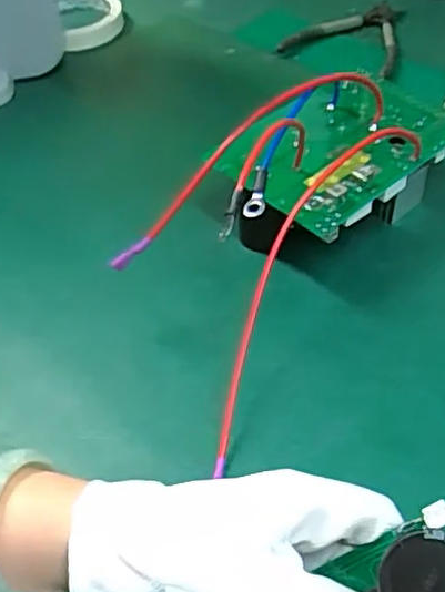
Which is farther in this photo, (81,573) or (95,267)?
(95,267)

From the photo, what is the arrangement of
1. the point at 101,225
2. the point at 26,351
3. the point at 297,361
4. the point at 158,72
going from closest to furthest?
the point at 297,361 → the point at 26,351 → the point at 101,225 → the point at 158,72

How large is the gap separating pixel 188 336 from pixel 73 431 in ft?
0.30

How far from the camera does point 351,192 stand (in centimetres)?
42.7

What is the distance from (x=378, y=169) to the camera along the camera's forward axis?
0.45m

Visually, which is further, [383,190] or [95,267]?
[95,267]

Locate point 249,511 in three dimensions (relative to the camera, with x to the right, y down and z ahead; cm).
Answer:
(1.1, 8.8, 26.8)

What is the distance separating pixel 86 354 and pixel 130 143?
22.9 cm

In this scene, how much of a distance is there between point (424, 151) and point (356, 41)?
0.26 metres

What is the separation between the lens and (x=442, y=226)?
1.581 feet

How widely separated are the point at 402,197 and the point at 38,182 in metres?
0.28

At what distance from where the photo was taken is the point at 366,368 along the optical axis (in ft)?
1.32

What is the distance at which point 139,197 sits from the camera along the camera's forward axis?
1.775 ft

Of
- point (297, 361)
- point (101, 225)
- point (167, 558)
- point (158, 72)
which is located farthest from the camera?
point (158, 72)

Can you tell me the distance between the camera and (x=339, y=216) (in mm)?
417

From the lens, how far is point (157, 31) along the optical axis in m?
0.71

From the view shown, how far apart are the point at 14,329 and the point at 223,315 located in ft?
0.47

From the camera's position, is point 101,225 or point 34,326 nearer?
point 34,326

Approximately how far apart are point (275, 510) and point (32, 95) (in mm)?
498

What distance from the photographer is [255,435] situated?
14.62 inches

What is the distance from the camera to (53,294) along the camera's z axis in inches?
18.64

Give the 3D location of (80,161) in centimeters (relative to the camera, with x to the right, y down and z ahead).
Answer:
(-11.6, -10.9, 58.1)

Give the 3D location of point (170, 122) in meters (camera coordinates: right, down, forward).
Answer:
(-0.044, -0.148, 0.608)
